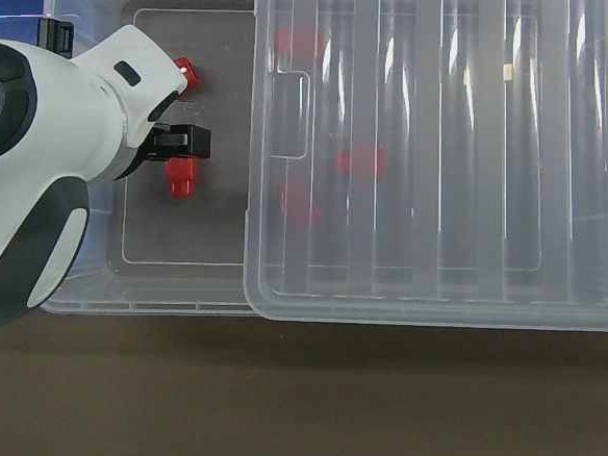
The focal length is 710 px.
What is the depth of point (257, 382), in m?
0.83
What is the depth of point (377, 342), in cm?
83.4
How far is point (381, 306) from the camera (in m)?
0.66
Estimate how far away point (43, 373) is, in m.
0.82
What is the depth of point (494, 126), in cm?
68.0
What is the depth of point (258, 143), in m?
0.68
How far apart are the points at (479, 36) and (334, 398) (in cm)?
43.9
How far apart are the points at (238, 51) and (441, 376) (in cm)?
45.3
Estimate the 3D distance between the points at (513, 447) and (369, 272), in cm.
32.4
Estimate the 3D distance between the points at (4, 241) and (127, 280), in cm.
44.4
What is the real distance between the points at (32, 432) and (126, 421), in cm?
10.7
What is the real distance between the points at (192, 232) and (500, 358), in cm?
39.0
